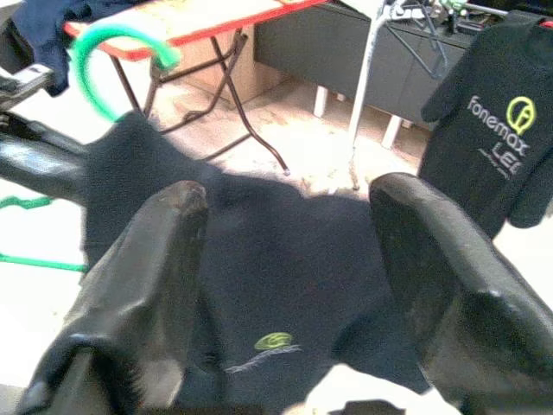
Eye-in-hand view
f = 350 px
Question: Quick one: depth of the spot at (x=34, y=53)?
(A) 131 cm
(B) 70 cm
Answer: B

Question: What's the distance from my viewpoint to the spot at (x=98, y=14)?
(A) 70 cm
(B) 110 cm
Answer: A

Question: Depth to the spot at (x=443, y=128), please.
(A) 15 cm
(B) 95 cm
(C) 28 cm
(D) 52 cm
Answer: B

